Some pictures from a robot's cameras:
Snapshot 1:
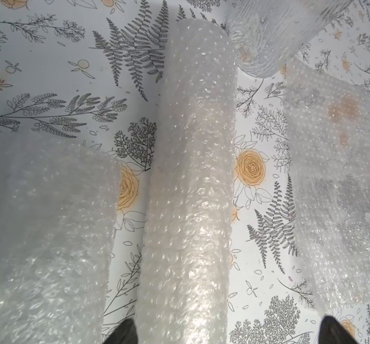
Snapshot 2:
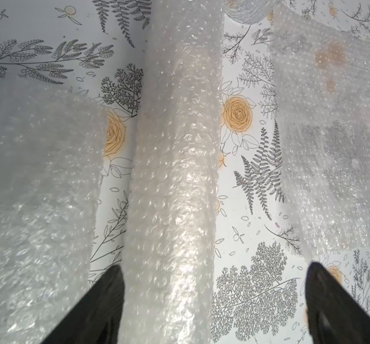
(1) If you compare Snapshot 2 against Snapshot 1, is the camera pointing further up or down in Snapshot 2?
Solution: Down.
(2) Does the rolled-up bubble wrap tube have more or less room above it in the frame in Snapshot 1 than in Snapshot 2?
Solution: More.
